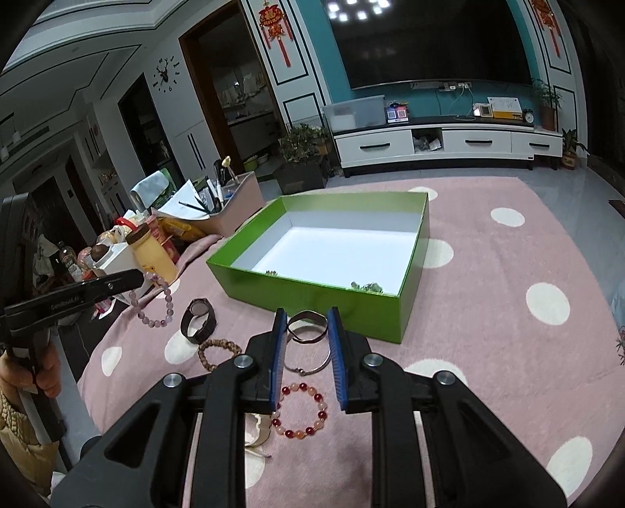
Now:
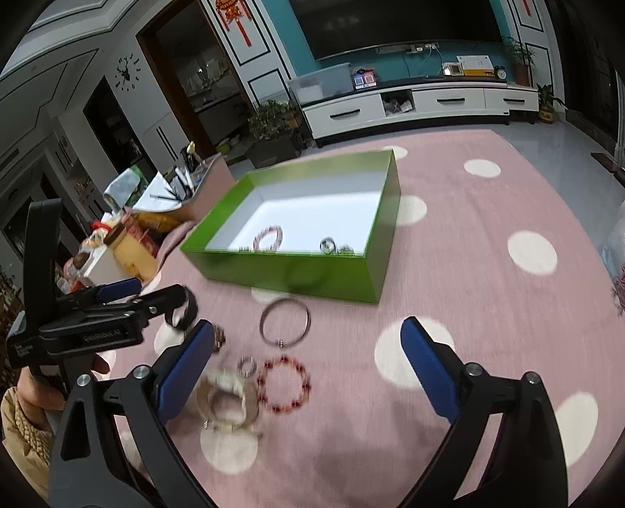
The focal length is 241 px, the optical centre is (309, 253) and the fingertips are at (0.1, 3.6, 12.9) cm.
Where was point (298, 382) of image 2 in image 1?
[314, 410]
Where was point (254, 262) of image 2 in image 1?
[280, 286]
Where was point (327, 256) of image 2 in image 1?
[356, 291]
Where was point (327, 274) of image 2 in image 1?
[353, 309]
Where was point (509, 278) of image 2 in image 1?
[524, 327]
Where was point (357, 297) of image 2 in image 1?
[381, 334]
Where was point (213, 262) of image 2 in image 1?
[237, 280]
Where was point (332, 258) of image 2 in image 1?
[360, 293]
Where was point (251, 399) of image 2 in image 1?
[266, 421]
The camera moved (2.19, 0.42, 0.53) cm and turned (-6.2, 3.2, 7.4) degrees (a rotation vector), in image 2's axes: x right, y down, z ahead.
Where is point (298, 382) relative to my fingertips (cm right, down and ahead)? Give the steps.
Match in image 1: (314, 410)
Lens distortion: too large to triangulate
Depth by eye ≈ 20.2 cm
Right of the camera ≈ -1.0 cm
Down from the camera ≈ 12.1 cm
Offset = (right, down, depth) − fingertips = (-1.0, 12.1, 20.2) − (0.1, 3.6, 12.9) = (-1.1, 8.5, 7.3) cm
Would the fingertips close on that exact spot? no
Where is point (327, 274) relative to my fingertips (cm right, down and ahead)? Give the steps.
Match in image 1: (353, 309)
Lens distortion: too large to triangulate
Depth by eye ≈ 22.0 cm
Right of the camera = (x − centre x) × depth / focal length = (327 − 309) × 22.0 / 241 = 1.6 cm
Down from the camera = (y − centre y) × depth / focal length = (274 − 253) × 22.0 / 241 = 1.9 cm
Offset = (right, down, depth) − fingertips = (1.6, 1.9, 22.0) − (0.1, 3.6, 12.9) = (1.5, -1.7, 9.1) cm
Would the fingertips close on that exact spot? no
